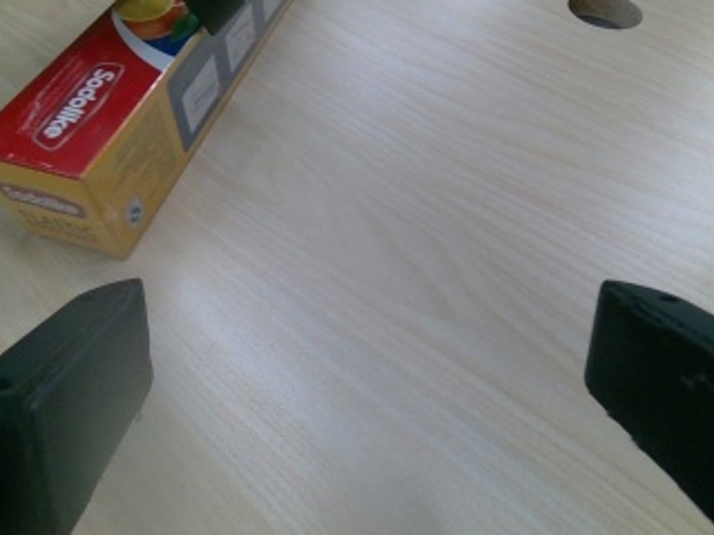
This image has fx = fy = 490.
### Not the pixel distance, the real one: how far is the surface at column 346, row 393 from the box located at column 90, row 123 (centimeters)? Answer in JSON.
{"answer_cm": 13.6}

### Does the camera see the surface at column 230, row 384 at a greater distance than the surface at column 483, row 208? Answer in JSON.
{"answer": false}

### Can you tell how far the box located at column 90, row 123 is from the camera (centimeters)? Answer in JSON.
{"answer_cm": 17.1}

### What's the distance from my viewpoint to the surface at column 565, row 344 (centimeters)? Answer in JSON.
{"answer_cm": 19.4}

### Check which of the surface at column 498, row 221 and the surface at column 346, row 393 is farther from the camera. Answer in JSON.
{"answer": "surface at column 498, row 221"}

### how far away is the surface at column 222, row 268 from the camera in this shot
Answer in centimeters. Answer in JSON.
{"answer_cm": 20.2}

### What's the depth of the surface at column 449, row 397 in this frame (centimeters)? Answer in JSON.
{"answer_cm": 17.8}

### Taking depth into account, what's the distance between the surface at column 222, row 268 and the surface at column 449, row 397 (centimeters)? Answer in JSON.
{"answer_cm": 10.4}

